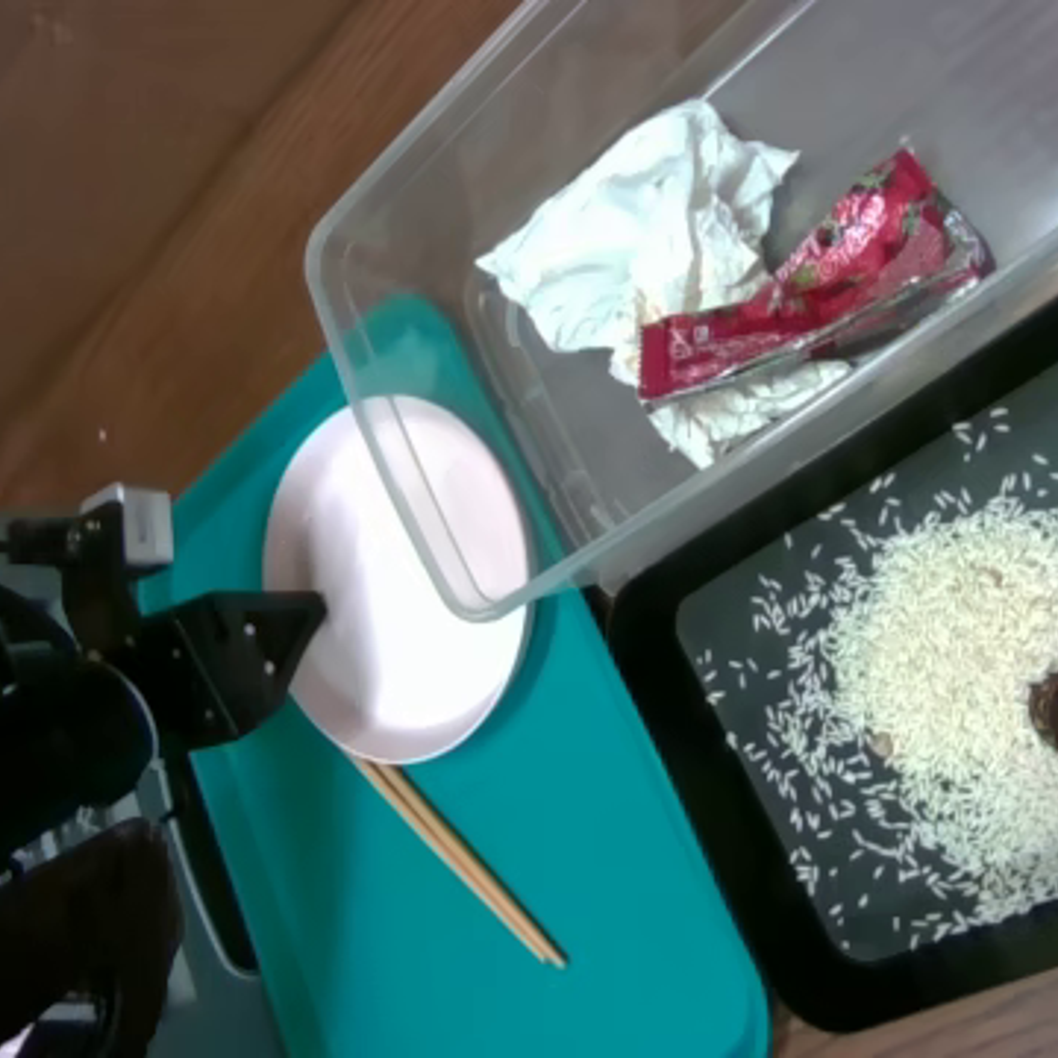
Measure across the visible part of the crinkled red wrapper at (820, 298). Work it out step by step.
True span ≈ 11.9 cm
Endpoints: (676, 398), (950, 209)
Span in the image = √((950 - 676)² + (398 - 209)²) = 333 px
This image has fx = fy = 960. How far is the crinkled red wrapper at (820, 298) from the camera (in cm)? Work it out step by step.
Depth = focal length · true span / span in the image = 960 · 11.9 / 333 = 34.3 cm
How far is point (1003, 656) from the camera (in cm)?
34.6
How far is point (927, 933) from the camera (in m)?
0.363
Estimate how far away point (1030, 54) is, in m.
0.342
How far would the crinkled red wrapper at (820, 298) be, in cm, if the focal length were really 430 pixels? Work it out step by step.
Depth = focal length · true span / span in the image = 430 · 11.9 / 333 = 15.4 cm
